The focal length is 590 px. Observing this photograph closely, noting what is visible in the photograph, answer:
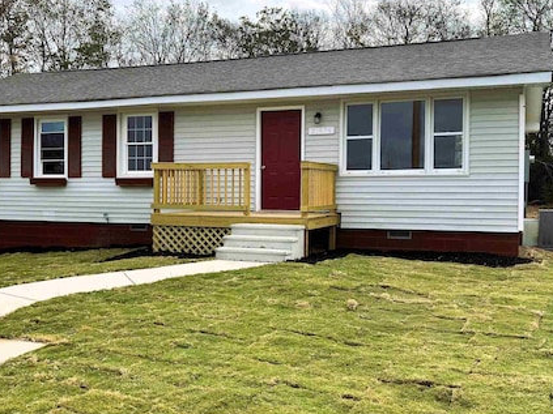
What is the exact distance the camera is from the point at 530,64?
29.5 feet

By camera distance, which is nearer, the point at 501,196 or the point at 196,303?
the point at 196,303

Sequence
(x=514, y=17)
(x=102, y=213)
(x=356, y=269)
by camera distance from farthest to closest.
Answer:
(x=514, y=17) → (x=102, y=213) → (x=356, y=269)

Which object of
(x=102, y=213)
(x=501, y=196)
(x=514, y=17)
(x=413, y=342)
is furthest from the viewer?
(x=514, y=17)

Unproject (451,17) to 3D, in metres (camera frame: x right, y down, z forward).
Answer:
(8.30, -8.99, 28.56)

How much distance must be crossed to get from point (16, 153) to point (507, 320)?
10296 millimetres

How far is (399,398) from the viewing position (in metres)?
3.28

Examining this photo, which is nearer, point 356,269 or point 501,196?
point 356,269

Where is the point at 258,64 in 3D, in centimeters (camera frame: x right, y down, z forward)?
(-41, -315, 1313)

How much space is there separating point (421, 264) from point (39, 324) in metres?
5.32

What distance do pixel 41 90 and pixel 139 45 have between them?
1669cm

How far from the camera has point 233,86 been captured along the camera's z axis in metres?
10.7

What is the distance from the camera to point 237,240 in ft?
29.6

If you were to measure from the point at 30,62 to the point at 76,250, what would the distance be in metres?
18.2

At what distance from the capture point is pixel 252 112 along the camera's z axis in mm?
10690

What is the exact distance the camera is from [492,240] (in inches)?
369

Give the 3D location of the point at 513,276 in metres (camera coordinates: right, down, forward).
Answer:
(3.03, 0.89, 7.67)

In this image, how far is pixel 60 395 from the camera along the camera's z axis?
3.28 meters

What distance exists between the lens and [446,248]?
379 inches

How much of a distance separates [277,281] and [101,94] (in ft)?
22.1

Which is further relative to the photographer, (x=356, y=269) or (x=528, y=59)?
(x=528, y=59)

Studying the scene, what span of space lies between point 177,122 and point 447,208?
5137mm

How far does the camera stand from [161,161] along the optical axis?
36.9ft
